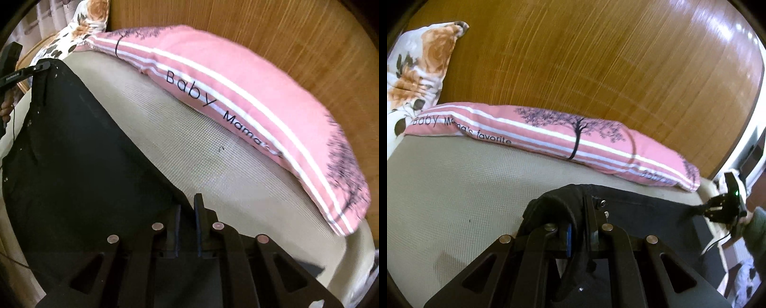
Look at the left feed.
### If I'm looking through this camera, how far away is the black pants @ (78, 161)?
7 in

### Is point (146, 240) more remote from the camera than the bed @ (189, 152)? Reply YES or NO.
NO

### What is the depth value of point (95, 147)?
7 in

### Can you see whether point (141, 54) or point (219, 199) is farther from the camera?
point (141, 54)

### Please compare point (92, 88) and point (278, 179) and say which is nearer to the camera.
point (278, 179)

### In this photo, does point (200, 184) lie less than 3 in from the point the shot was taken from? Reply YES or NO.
NO

